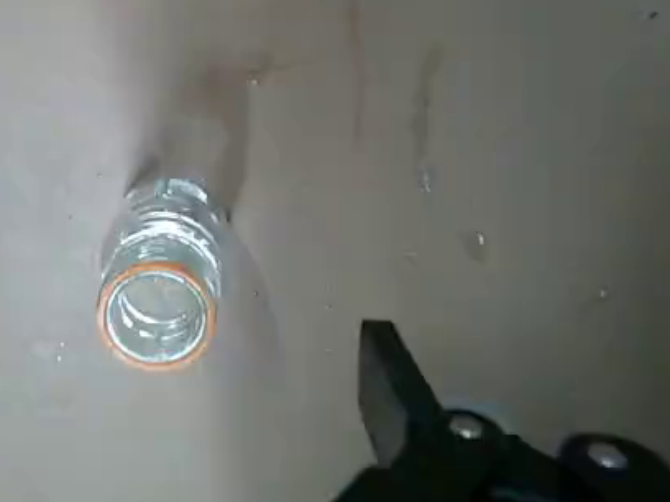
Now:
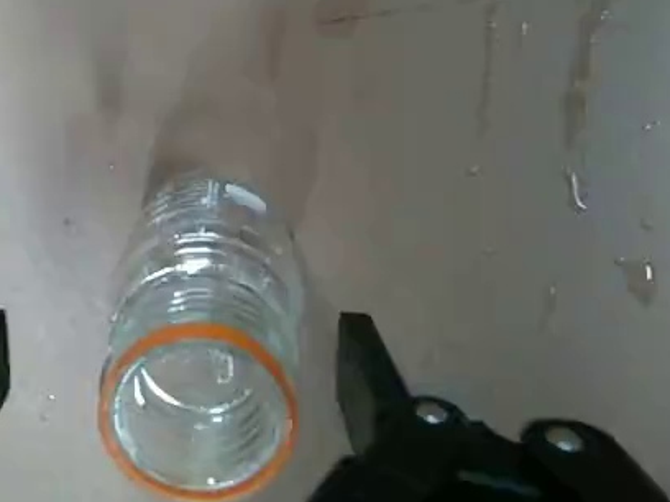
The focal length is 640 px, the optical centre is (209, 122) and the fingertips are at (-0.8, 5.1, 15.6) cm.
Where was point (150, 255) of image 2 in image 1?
[126, 228]
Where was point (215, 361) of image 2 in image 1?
[164, 288]
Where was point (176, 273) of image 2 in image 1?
[143, 236]
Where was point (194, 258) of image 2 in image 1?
[154, 227]
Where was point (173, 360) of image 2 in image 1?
[139, 287]
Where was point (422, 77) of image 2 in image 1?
[314, 108]
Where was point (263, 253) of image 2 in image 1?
[200, 224]
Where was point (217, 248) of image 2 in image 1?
[171, 223]
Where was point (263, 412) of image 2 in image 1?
[194, 316]
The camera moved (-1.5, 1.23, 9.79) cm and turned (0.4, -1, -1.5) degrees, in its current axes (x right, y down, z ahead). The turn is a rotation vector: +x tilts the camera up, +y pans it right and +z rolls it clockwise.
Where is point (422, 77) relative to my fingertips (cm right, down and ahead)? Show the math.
Same point in image 1: (314, 108)
Lens distortion: small
Corrected for the turn = (314, 108) rotated by (-0.4, 1, 1.5) degrees = (326, 115)
Shift in x = 326 - 422 = -96 px
Pixels from centre = 326 - 209 = 117 px
Depth = (focal length × move right - pixels from centre × move ahead) / shift = (640 × (-1.5) - 117 × 9.79) / (-96) = (-960 - 1145.43) / (-96) = -2105.43 / (-96) = 21.9 cm
Right of the camera = (x - centre x) × depth / focal length = (422 - 209) × 21.9 / 640 = 7.3 cm
Down from the camera = (y - centre y) × depth / focal length = (77 - 122) × 21.9 / 640 = -1.5 cm
From the fingertips = (right, down, depth) - fingertips = (7.3, -1.5, 21.9) - (-0.8, 5.1, 15.6) = (8.1, -6.6, 6.3) cm
Between the fingers? no
